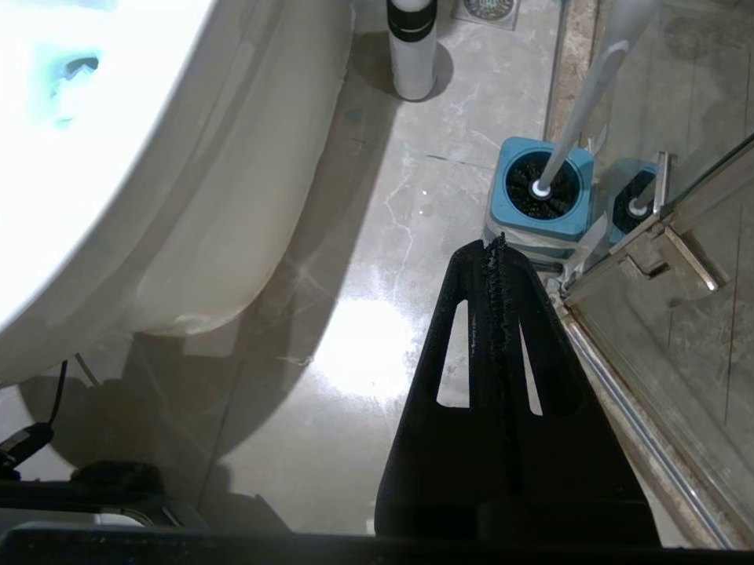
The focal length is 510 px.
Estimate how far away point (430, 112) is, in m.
0.742
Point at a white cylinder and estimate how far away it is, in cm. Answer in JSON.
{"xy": [421, 36], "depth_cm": 61.0}
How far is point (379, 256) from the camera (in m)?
0.686
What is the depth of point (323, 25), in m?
0.626
